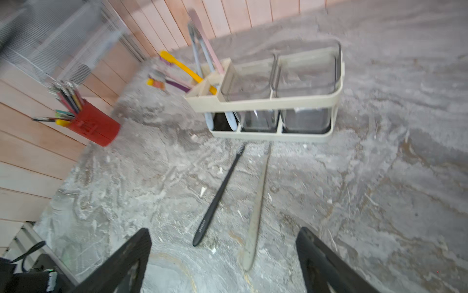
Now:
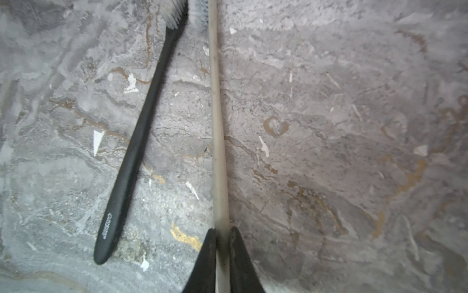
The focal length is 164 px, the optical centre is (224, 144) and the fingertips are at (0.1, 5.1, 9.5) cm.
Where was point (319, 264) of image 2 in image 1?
[294, 251]
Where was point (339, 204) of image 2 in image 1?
[300, 222]
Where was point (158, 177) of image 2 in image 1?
[226, 207]
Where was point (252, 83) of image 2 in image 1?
[265, 173]
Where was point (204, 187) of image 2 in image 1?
[245, 212]
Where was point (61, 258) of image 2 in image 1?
[173, 245]
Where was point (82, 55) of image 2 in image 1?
[203, 159]
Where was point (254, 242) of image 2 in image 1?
[265, 239]
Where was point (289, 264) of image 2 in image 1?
[281, 251]
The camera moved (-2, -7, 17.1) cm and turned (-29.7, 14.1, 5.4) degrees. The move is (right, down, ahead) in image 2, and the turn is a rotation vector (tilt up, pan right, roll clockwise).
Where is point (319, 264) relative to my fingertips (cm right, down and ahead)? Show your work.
In image 1: (294, 251)
Lens distortion: small
With the camera's turn undone = (294, 251) rotated by (29.7, -14.1, -5.4) degrees = (247, 147)
Disparity in y = 147 - 264 = -117 px
Pixels from centre = 147 - 144 = 3 px
Depth = (focal length × move down - pixels from centre × move ahead) / disparity = (164 × (-7) - 3 × 17.1) / (-117) = (-1148 - 51.3) / (-117) = -1199.3 / (-117) = 10.3 cm
Right of the camera ≈ 6.0 cm
Down from the camera ≈ 7.0 cm
From the fingertips = (right, down, depth) - fingertips = (6.0, 7.0, 10.3) - (0.1, 5.1, 9.5) = (5.9, 1.9, 0.8) cm
Between the fingers? no
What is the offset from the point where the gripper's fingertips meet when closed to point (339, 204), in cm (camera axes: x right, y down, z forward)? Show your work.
In image 1: (300, 222)
Lens distortion: small
With the camera's turn undone = (300, 222) rotated by (29.7, -14.1, -5.4) degrees = (253, 125)
Disparity in x = 253 - 339 = -86 px
Pixels from centre = 253 - 224 = 29 px
Depth = (focal length × move right - pixels from centre × move ahead) / disparity = (164 × (-2) - 29 × 17.1) / (-86) = (-328 - 495.9) / (-86) = -823.9 / (-86) = 9.6 cm
Right of the camera ≈ 6.7 cm
Down from the camera ≈ 3.2 cm
From the fingertips = (right, down, depth) - fingertips = (6.7, 3.2, 9.6) - (0.1, 5.1, 9.5) = (6.6, -1.9, 0.1) cm
Between the fingers? no
